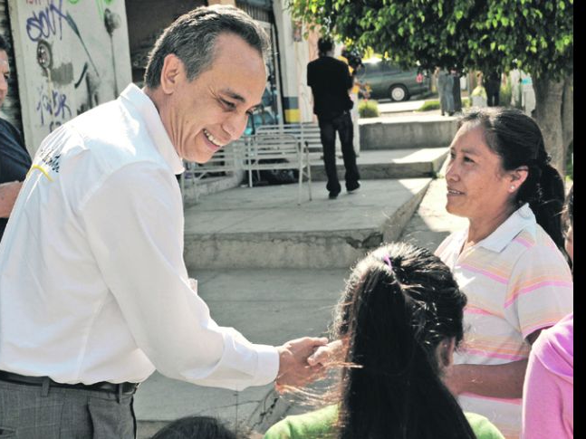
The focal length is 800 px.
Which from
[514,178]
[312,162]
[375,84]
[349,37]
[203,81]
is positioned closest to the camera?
[203,81]

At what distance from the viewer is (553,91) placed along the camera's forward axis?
762cm

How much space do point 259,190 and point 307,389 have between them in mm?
8622

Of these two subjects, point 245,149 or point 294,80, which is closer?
point 245,149

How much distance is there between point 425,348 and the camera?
1.78 m

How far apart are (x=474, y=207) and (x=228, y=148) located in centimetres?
778

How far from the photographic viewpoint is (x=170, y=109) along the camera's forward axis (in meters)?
2.19

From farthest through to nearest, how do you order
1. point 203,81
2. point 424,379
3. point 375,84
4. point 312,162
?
point 375,84, point 312,162, point 203,81, point 424,379

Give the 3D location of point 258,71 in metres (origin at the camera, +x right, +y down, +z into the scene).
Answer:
(-0.10, -0.41, 2.25)

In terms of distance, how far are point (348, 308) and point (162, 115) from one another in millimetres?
764

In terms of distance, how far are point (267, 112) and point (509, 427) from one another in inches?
418

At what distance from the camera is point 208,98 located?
86.1 inches

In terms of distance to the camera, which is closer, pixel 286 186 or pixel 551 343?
pixel 551 343

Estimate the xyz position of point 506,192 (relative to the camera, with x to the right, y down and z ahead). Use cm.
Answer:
(76, -10, 285)

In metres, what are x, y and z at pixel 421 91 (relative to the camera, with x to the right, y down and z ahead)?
(5.10, -5.06, 31.88)

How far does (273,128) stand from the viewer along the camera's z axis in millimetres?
12262

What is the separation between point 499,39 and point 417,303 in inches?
190

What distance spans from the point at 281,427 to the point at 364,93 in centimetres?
2083

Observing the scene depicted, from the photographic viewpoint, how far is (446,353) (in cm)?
190

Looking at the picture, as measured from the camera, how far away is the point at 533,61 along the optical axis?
6.52 m

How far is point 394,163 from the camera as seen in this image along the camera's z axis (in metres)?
11.6

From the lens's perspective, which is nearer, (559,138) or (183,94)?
(183,94)

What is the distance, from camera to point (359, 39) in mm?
6970
